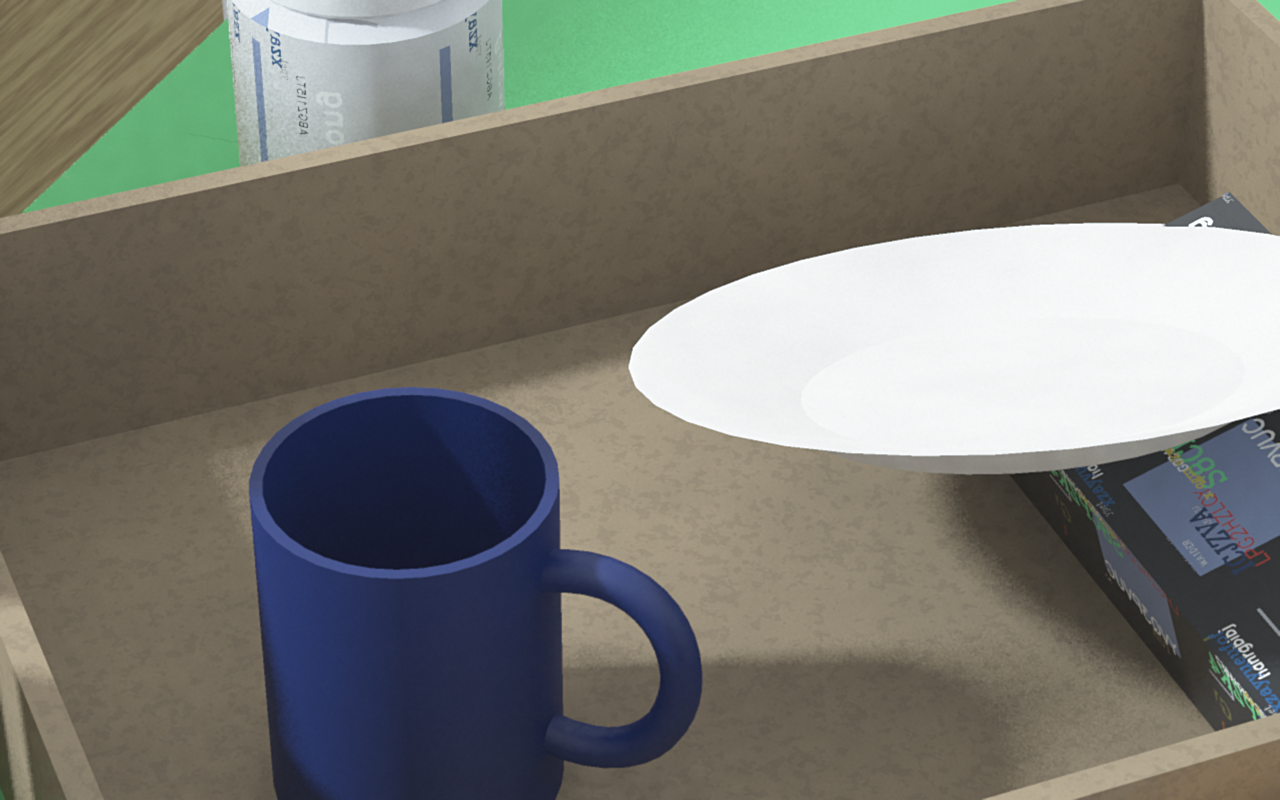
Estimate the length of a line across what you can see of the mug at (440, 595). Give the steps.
True size ~ 9.0 cm
Edge pixels: (259, 611), (651, 578)
Apparent size = sqrt((651 - 259)**2 + (611 - 578)**2) = 393 px
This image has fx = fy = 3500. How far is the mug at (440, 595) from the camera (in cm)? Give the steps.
Distance from the camera = focal length * true size / apparent size = 3500 * 9.0 / 393 = 80.2 cm
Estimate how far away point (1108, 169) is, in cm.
104.1
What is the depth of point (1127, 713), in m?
0.864
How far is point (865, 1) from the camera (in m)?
1.147
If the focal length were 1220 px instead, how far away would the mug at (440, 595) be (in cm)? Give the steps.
Distance from the camera = focal length * true size / apparent size = 1220 * 9.0 / 393 = 27.9 cm
